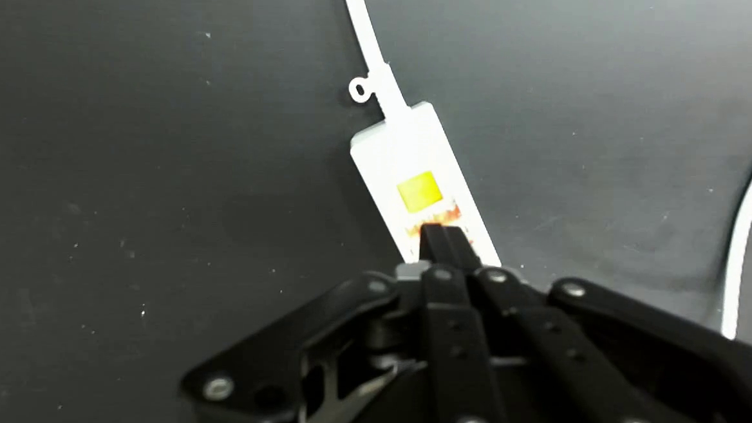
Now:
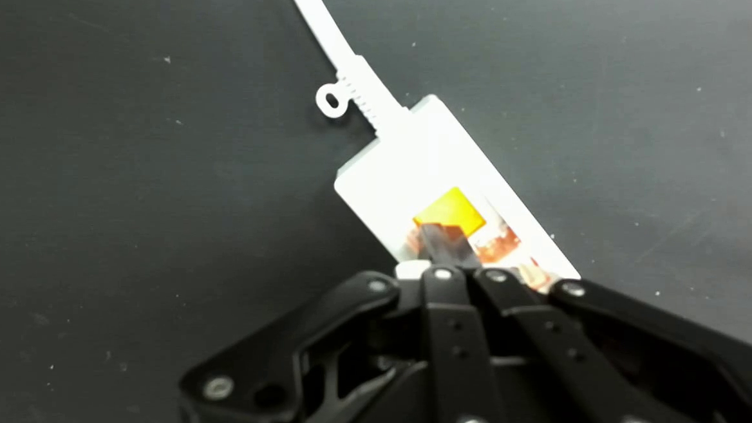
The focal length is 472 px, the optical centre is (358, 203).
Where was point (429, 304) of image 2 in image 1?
on the gripper
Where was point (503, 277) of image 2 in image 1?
on the gripper
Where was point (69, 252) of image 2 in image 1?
[106, 162]
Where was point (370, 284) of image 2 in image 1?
on the gripper
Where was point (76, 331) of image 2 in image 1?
[100, 221]
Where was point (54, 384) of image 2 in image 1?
[75, 258]
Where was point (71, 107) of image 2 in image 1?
[127, 55]
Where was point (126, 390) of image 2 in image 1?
[131, 271]
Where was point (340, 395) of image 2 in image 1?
on the gripper
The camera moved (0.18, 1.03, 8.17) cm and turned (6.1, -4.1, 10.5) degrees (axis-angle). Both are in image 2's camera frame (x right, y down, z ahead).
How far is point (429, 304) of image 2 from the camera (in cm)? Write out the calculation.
Same point in image 1: it moves with the camera, so can't triangulate
Depth ≈ 10.8 cm
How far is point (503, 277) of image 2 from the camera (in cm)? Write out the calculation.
Same point in image 1: it moves with the camera, so can't triangulate
Depth ≈ 12.7 cm
